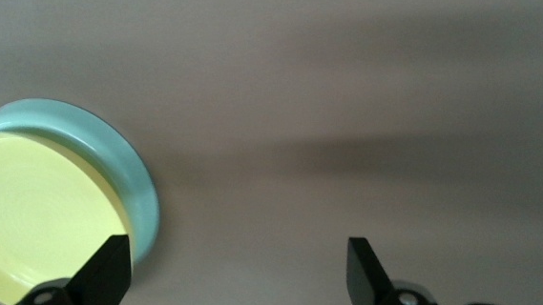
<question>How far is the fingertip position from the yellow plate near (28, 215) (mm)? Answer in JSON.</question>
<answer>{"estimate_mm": 249}</answer>
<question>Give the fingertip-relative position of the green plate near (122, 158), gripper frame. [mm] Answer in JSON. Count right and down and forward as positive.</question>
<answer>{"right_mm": -102, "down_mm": -8, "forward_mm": 129}</answer>
